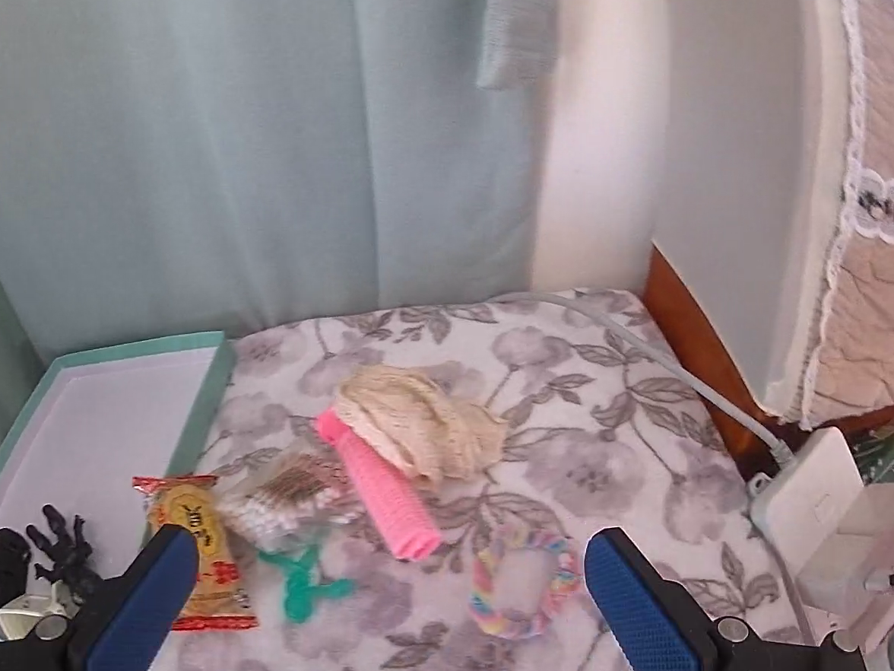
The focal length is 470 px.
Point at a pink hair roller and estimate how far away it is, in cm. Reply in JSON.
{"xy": [394, 505], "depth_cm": 22.1}
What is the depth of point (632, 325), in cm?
34.6
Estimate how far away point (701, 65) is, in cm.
19.6
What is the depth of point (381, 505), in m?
0.225
